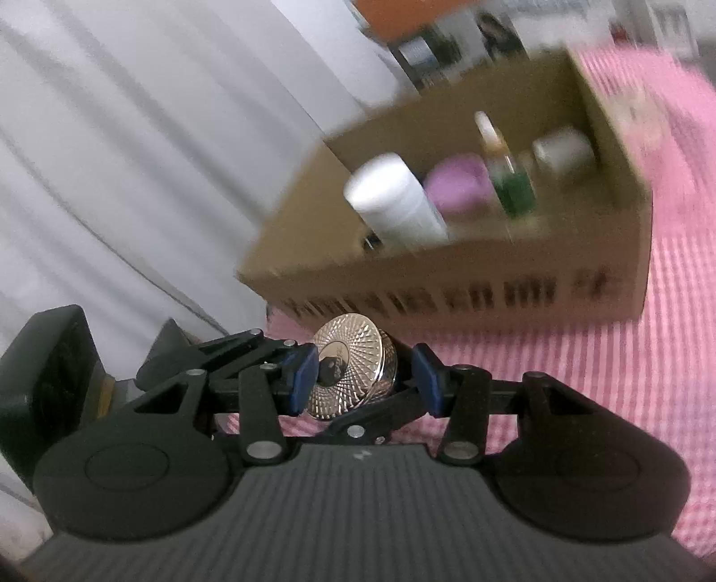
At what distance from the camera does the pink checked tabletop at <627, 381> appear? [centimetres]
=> 15.3 cm
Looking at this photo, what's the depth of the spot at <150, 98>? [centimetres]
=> 93.3 cm
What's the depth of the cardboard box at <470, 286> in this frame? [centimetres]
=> 19.2 cm
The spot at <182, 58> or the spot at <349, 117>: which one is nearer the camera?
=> the spot at <182, 58>
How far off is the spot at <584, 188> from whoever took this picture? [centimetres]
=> 25.3 cm
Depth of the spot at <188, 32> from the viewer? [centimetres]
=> 100.3 cm
